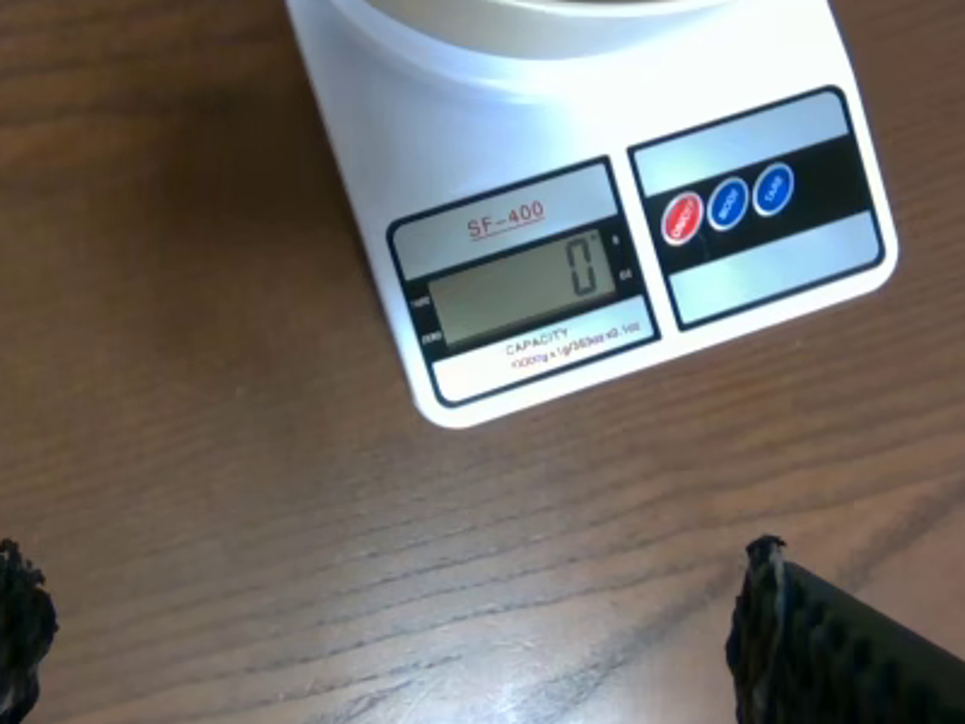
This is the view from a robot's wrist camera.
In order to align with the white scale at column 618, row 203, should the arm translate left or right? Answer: Easy: right.
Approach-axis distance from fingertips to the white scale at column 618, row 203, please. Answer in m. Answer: Around 0.15 m to go.
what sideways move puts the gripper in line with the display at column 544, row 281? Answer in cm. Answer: About 4 cm to the right, I think.
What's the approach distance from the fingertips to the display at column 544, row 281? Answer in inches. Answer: 5 in ahead.
